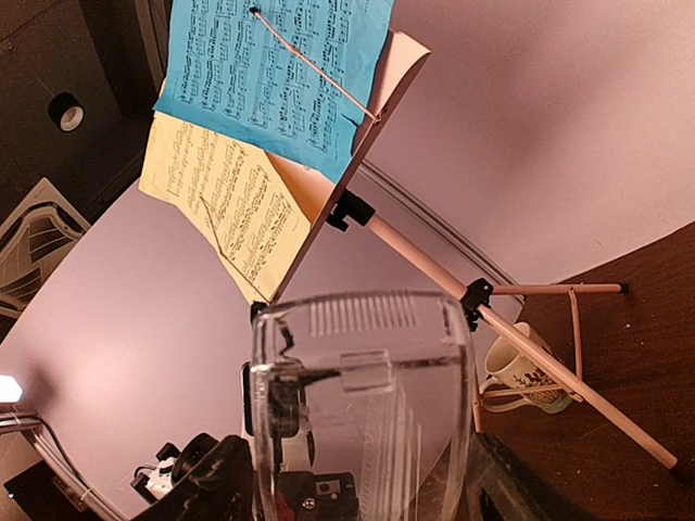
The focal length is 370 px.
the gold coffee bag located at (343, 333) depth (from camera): not in this picture
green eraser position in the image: not found
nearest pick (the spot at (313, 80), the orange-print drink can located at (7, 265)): not in view
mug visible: yes
